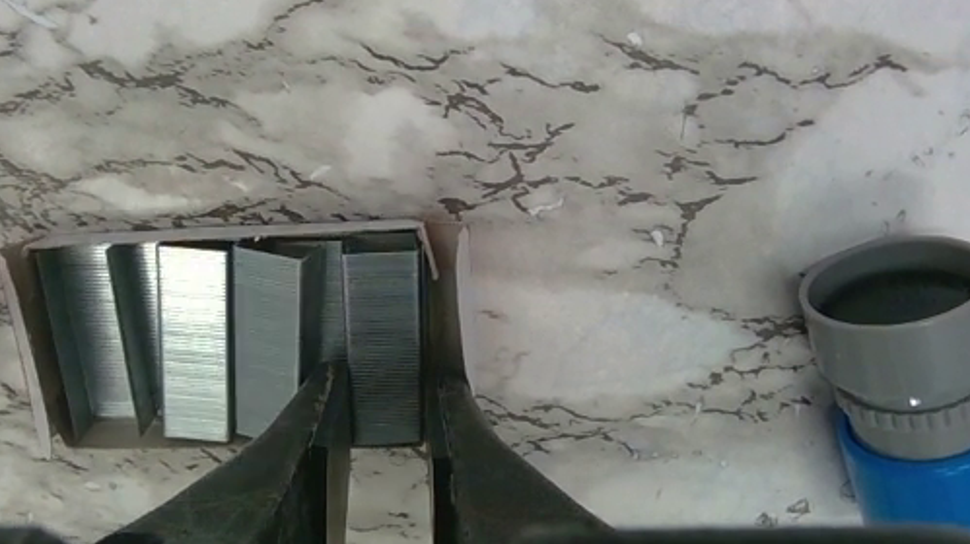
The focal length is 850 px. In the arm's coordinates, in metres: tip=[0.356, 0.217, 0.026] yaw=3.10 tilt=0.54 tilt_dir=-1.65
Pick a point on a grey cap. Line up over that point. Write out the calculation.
Grey cap: pixel (902, 306)
Spot straight below the gripper: (395, 365)
Offset right in the image ≈ 0.083 m
Offset up in the image ≈ 0.017 m
Image right, in the arm's axes = (cos(yaw), sin(yaw)) = (cos(3.10), sin(3.10)) = (-0.999, 0.042)
Image up, in the arm's axes = (-sin(yaw), cos(yaw)) = (-0.042, -0.999)
Move = offset right × image right + offset up × image up = 0.083 × (-0.999, 0.042) + 0.017 × (-0.042, -0.999) = (-0.084, -0.013) m
New position = tip + move = (0.356, 0.217) + (-0.084, -0.013) = (0.272, 0.204) m
Distance to move = √((-0.084)² + (-0.013)²) = 0.085 m
Lined up to begin with (within 0.02 m)? 0.085 ≥ 0.02, so no
